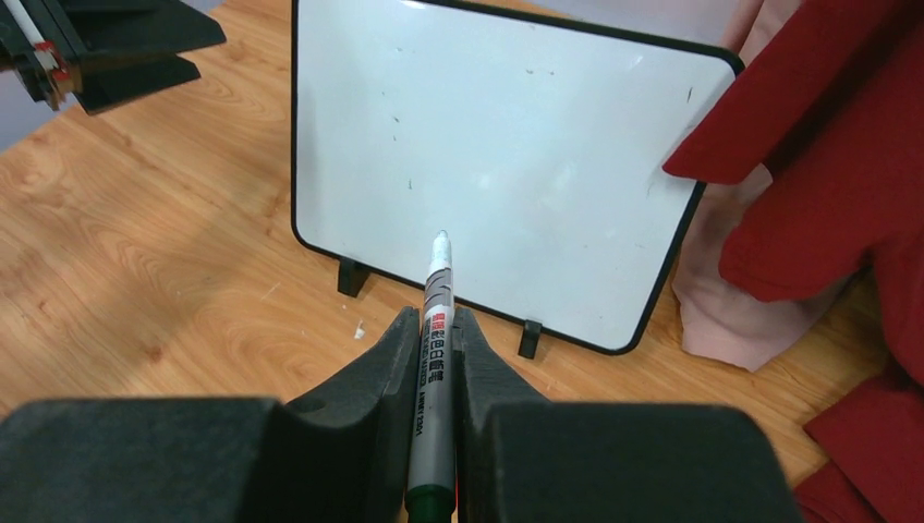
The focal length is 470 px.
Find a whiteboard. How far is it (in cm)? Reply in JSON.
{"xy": [491, 122], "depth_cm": 30.9}
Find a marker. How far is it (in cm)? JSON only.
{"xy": [428, 498], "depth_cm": 8.5}
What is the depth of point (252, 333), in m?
0.40
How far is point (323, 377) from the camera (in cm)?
37.5
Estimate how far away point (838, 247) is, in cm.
24.0
